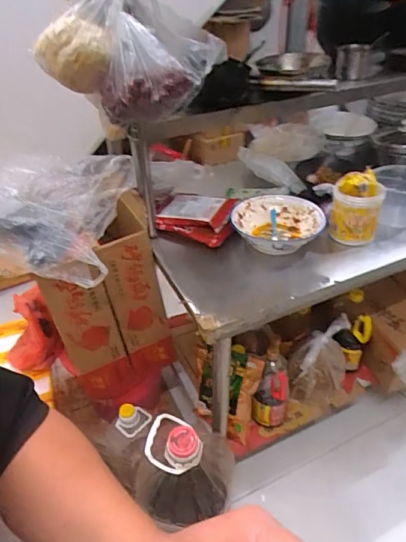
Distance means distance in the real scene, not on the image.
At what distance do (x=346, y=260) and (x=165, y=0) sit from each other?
2.160 feet

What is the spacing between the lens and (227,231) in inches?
41.85

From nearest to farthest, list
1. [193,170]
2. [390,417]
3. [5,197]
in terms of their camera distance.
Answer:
[5,197]
[193,170]
[390,417]

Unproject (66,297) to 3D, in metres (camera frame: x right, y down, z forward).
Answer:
(-0.317, 0.061, 0.974)

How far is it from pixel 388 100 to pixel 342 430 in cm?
114.8

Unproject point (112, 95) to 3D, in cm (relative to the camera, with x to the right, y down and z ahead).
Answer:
(-16.3, -31.4, 75.0)

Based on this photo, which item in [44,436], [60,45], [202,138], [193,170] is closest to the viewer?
[44,436]

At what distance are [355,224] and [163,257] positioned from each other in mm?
481

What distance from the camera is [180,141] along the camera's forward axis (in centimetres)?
198.3

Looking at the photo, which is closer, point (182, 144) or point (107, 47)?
point (107, 47)

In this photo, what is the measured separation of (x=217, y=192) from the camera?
119.9cm

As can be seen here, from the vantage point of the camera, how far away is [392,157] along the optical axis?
4.015ft

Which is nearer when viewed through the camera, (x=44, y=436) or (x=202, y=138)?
(x=44, y=436)

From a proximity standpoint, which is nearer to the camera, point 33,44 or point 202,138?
point 33,44

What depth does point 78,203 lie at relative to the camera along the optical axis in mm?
979

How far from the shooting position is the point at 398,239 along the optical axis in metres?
1.073

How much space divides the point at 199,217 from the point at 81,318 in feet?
1.267

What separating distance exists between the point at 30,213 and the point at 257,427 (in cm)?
90.0

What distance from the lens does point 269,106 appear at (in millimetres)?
1041

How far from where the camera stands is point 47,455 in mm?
330

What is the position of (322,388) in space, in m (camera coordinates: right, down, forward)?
(0.382, 0.375, 1.339)

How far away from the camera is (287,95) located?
1.017 metres

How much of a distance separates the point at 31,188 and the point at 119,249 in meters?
0.241
